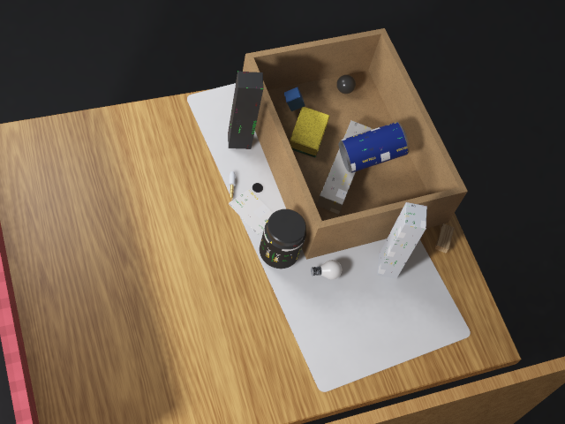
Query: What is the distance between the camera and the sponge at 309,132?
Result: 1.77 meters
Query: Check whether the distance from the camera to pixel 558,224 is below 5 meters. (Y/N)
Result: Y
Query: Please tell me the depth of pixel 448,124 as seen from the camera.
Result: 2.91 meters
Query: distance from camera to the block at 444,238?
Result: 1.71 meters
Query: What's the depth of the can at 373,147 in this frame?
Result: 1.67 meters
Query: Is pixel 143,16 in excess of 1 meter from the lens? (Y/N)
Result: Y
